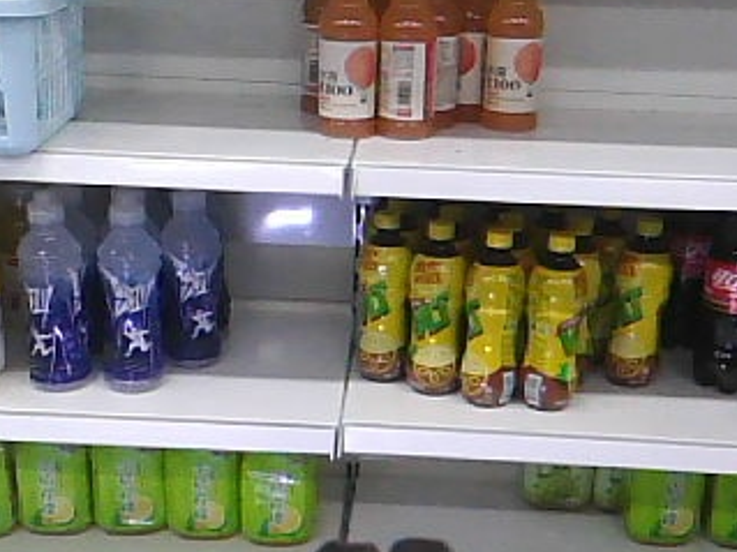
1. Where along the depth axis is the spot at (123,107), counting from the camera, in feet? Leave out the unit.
4.6
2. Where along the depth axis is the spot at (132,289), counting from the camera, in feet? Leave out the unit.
4.3
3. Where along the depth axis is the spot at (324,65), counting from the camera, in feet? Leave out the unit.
4.1
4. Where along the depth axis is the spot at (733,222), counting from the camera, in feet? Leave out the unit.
4.4
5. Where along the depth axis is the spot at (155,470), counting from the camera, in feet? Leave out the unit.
4.2
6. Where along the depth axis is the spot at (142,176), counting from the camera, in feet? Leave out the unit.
3.9
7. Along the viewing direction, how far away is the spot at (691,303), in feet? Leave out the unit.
4.6
